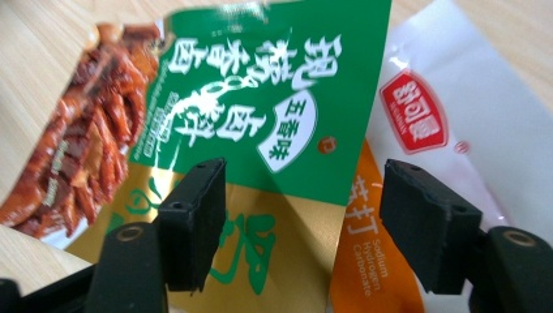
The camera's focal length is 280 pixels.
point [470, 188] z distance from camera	10.2 cm
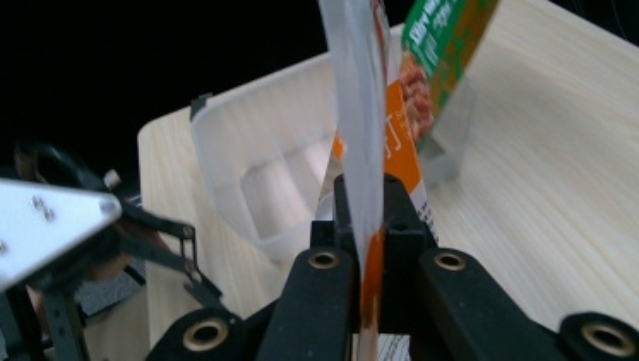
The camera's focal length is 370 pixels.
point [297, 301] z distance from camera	6.1 cm
